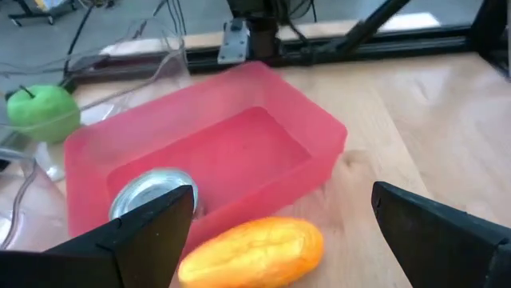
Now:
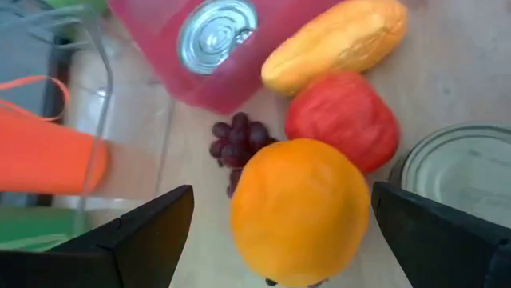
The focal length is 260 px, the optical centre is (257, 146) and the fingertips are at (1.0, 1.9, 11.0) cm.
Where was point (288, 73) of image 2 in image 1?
[204, 281]
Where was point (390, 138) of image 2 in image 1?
out of view
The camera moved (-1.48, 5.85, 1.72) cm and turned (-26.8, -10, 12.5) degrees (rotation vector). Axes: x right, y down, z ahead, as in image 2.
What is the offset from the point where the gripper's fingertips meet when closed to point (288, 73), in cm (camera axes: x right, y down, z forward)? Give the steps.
Same point in image 1: (204, 281)
Lens distortion: small
With the camera's turn undone = (204, 281) rotated by (26.8, 10, -12.5) degrees = (268, 151)
Shift in y = 151 − 73 = 78 px
Pixels from centre = 151 − 146 = 5 px
Depth = (focal length × move down − pixels from centre × move ahead) ÷ shift = (260 × 5.85 − 5 × 1.72) ÷ 78 = (1521 − 8.6) ÷ 78 = 1512.4 ÷ 78 = 19.4 cm
Right of the camera = (x − centre x) × depth ÷ focal length = (288 − 257) × 19.4 ÷ 260 = 2.3 cm
Down from the camera = (y − centre y) × depth ÷ focal length = (73 − 146) × 19.4 ÷ 260 = -5.4 cm
Offset = (right, down, depth) − fingertips = (2.3, -5.4, 19.4) − (1.0, 1.9, 11.0) = (1.3, -7.3, 8.4) cm
Would closing now pinch that exact spot? no
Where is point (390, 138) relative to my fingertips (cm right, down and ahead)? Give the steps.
Same point in image 1: out of view, so can't triangulate
Depth ≈ 15.2 cm
Right of the camera = (x − centre x) × depth ÷ focal length = (390 − 257) × 15.2 ÷ 260 = 7.8 cm
Down from the camera = (y − centre y) × depth ÷ focal length = (138 − 146) × 15.2 ÷ 260 = -0.5 cm
Offset = (right, down, depth) − fingertips = (7.8, -0.5, 15.2) − (1.0, 1.9, 11.0) = (6.8, -2.4, 4.2) cm
Would closing now pinch that exact spot? no
